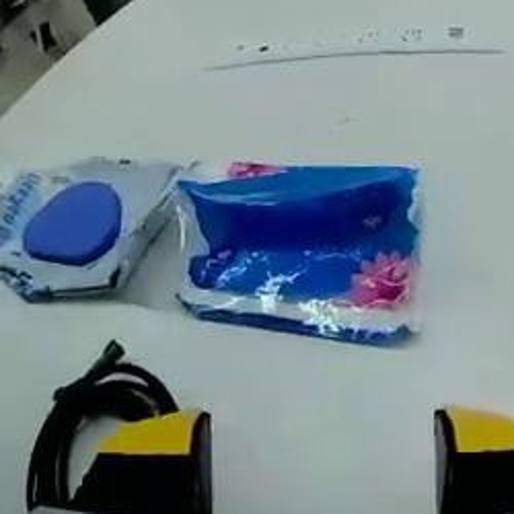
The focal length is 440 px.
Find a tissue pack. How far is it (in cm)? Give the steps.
Location: (309, 247)
Opposite edges: (295, 332), (299, 167)
Span in the image = sqrt((299 - 295)^2 + (332 - 167)^2) = 165 px
Actual span ≈ 8.0 cm
Depth = focal length * actual span / span in the image = 440 * 8.0 / 165 = 21.3 cm
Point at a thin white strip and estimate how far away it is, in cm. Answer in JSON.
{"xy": [354, 50], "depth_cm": 37.2}
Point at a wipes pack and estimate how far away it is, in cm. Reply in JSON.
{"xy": [77, 225], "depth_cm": 28.5}
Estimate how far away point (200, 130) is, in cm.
34.3
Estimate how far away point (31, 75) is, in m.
3.288
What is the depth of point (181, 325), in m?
0.221
